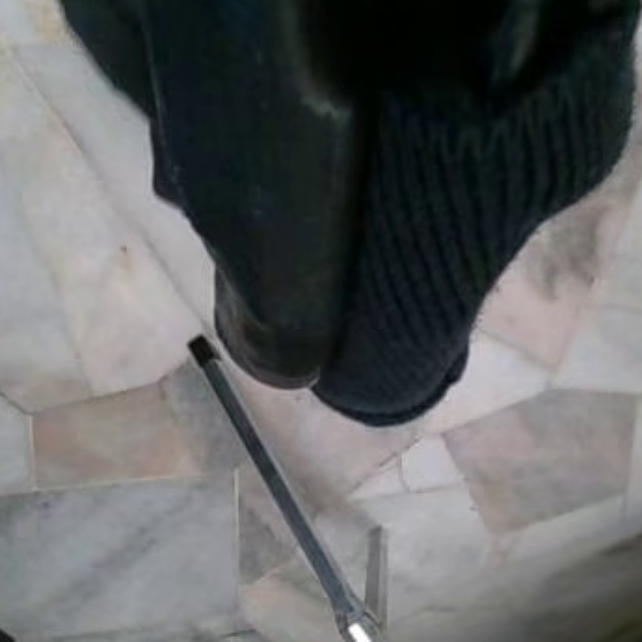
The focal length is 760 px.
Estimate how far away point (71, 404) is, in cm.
89.5
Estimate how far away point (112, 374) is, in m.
0.89
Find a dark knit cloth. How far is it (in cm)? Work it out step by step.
Location: (445, 227)
Edge pixels: (380, 116), (535, 228)
Size in pixels = √((535 − 380)² + (228 − 116)²) = 191 px
Real size ≈ 1.5 cm
Distance = focal length × real size / size in pixels = 760 × 1.5 / 191 = 6.0 cm
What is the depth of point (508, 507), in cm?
111.2
